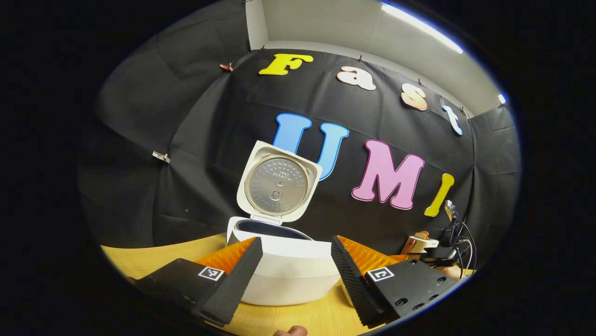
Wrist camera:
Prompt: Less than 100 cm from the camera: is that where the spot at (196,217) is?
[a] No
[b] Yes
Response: [b] Yes

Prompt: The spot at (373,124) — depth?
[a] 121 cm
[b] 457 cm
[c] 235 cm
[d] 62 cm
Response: [d] 62 cm

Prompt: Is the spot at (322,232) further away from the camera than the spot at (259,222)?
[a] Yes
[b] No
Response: [a] Yes

